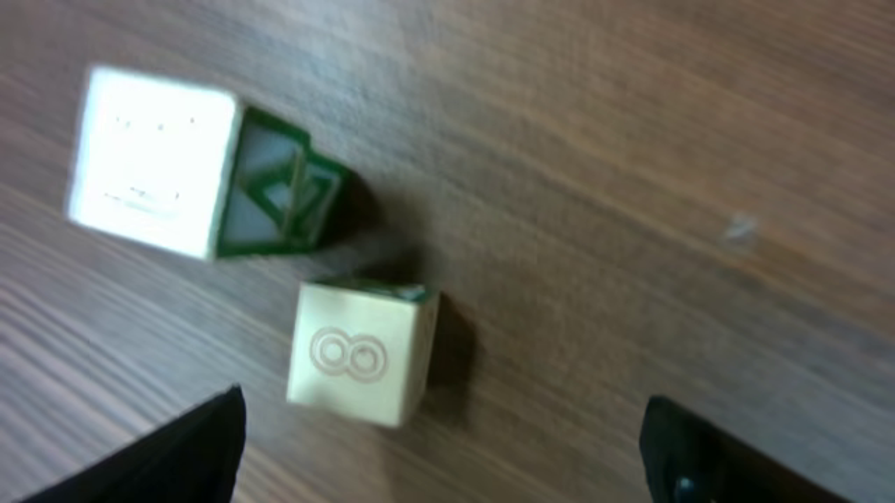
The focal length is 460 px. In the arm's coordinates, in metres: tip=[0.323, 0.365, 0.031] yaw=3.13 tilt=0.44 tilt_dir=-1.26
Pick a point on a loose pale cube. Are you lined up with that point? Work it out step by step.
Loose pale cube: at (361, 348)
Spot straight below the gripper: (463, 365)
Offset right in the picture: about -0.020 m
Offset up in the picture: about 0.012 m
Picture right, in the arm's axes = (cos(yaw), sin(yaw)) = (cos(3.13), sin(3.13)) = (-1.000, 0.012)
Picture up, in the arm's axes = (-sin(yaw), cos(yaw)) = (-0.012, -1.000)
Move = offset right * picture right + offset up * picture up = -0.020 * (-1.000, 0.012) + 0.012 * (-0.012, -1.000) = (0.020, -0.012) m
New position = tip + move = (0.323, 0.365) + (0.020, -0.012) = (0.343, 0.353) m
Distance to move = sqrt(0.020^2 + (-0.012)^2) = 0.023 m
Lined up (within 0.02 m)? 0.023 >= 0.02, so no
